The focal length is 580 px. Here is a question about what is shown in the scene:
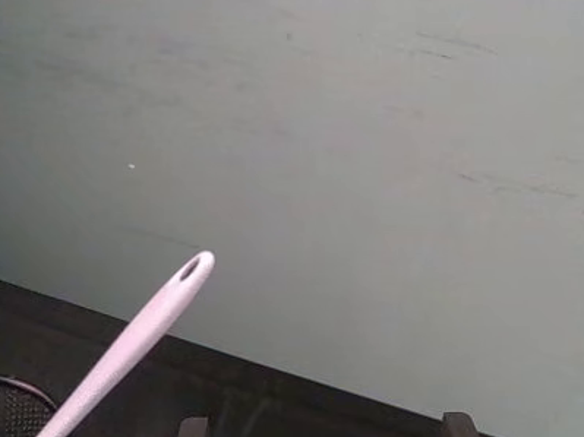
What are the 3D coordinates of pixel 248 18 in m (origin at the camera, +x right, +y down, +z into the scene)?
(-0.053, -0.243, 0.697)

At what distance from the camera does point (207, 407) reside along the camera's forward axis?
408 mm

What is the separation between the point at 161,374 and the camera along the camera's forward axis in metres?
0.429

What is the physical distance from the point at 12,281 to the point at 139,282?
215 millimetres

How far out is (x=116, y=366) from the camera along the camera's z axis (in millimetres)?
208

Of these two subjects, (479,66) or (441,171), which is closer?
(479,66)

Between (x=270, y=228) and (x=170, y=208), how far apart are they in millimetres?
141

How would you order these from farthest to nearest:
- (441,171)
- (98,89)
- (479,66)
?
(98,89), (441,171), (479,66)

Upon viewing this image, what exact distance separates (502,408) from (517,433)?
4.4 centimetres

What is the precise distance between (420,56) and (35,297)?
482 mm

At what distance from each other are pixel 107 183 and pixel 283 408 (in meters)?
0.488

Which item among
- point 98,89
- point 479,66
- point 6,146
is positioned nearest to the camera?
point 479,66

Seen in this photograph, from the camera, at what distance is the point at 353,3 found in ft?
2.183

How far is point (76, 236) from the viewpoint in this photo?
2.731 feet

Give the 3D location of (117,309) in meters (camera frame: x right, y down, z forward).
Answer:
(-0.259, 0.135, 0.853)

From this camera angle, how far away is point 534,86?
0.649m

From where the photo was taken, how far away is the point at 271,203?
758mm

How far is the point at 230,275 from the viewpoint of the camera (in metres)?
0.800

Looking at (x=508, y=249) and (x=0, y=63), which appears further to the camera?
(x=0, y=63)

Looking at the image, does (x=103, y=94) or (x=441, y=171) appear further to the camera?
(x=103, y=94)

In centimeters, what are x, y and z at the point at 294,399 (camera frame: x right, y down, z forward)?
(0.2, 13.7, 43.4)

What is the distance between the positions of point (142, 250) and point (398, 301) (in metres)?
0.363

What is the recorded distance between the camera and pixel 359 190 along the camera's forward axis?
2.391ft
